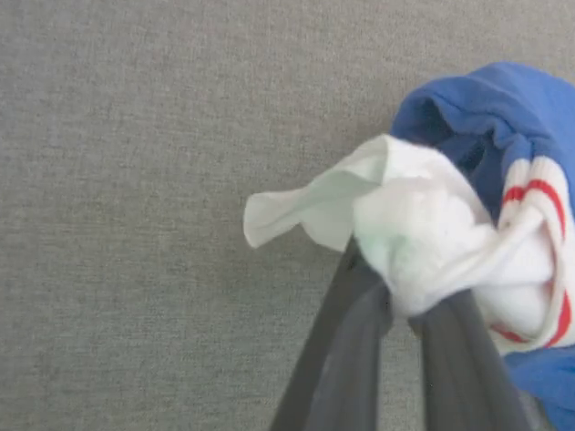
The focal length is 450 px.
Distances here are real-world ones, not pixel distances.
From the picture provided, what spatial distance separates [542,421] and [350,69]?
201 mm

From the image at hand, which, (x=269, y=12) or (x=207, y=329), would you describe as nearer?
(x=207, y=329)

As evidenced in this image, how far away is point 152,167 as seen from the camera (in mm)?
195

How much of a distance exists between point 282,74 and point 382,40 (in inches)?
2.41

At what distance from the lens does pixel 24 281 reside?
0.182 meters

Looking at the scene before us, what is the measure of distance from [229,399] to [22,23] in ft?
0.574

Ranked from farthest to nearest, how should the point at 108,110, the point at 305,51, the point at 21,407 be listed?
the point at 305,51 > the point at 108,110 > the point at 21,407

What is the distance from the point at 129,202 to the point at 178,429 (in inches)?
3.47

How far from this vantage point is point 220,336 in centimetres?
18.9

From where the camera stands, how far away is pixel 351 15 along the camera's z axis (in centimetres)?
22.8

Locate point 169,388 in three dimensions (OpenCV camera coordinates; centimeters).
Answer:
(-4.3, 6.4, 18.4)

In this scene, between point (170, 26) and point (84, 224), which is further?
point (170, 26)

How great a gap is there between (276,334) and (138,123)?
105 mm

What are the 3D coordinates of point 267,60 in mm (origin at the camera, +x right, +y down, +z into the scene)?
(-10, -75, 213)

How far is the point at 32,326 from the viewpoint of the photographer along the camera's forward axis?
180 millimetres

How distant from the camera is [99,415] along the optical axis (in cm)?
18.0

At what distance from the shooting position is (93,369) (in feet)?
0.593

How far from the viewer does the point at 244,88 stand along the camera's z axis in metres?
0.208

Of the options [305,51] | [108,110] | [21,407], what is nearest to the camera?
[21,407]

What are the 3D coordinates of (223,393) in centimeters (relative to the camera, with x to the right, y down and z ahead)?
(-2.3, 6.8, 18.6)

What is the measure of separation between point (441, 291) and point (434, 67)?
19.1 centimetres

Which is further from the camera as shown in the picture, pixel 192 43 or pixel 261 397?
pixel 192 43

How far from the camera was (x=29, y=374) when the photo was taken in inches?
7.00
